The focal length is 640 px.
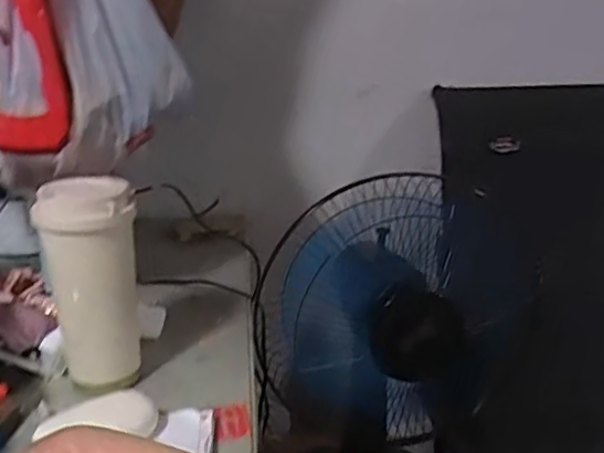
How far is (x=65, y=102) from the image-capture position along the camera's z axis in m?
0.609

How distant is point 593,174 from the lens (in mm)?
1143

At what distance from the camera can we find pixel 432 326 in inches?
27.05

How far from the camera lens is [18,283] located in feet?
2.540

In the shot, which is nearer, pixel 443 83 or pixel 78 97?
pixel 78 97

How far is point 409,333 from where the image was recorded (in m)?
0.673

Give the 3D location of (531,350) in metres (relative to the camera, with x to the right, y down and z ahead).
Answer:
(0.385, 0.208, 1.083)

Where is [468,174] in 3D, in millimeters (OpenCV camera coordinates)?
(303, -95, 1170)

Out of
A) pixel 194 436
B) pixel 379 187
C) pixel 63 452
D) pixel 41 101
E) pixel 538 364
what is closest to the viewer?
pixel 63 452

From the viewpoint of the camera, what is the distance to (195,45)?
1413 mm

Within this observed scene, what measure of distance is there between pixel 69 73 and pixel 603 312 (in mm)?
930

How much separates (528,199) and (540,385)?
0.333 meters

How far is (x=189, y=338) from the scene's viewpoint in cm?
77.9

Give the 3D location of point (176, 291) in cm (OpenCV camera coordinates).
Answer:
(-16.2, 8.3, 82.0)

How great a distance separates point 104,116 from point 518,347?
0.777m

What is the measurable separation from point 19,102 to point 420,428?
0.585 m

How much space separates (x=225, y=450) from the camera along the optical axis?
516 mm

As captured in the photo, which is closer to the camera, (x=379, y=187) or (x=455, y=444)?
(x=379, y=187)

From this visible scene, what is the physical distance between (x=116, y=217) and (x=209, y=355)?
18.5 centimetres

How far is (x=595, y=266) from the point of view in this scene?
3.755ft

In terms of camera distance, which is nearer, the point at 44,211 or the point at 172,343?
the point at 44,211

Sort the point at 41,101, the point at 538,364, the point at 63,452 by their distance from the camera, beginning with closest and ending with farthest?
1. the point at 63,452
2. the point at 41,101
3. the point at 538,364

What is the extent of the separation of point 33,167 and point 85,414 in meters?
0.250
